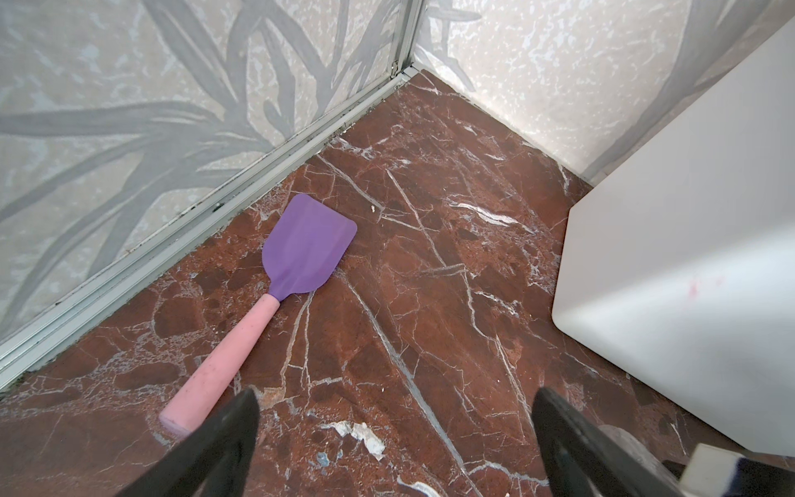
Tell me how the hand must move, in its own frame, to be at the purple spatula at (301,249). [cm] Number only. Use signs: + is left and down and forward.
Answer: 8.8, 3.5, 18.0
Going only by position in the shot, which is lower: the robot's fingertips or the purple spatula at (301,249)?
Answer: the robot's fingertips
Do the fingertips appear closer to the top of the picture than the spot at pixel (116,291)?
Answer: no
